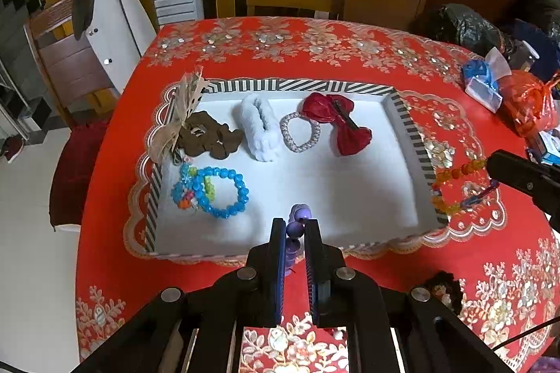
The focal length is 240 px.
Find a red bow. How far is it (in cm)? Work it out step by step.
Pixel: (352, 138)
Edge pixels: (312, 92), (365, 147)
Apparent span = √((365 - 312)² + (147 - 92)²) = 76 px
Actual span ≈ 10.6 cm
Distance from the camera = focal length · actual span / apparent span = 240 · 10.6 / 76 = 33.5 cm
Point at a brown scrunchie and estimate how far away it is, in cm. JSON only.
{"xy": [202, 134], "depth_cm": 28.3}
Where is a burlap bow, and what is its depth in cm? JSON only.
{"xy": [191, 86], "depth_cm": 25.3}
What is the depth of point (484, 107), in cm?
43.6
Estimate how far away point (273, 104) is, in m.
0.34
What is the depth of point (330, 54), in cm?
43.0
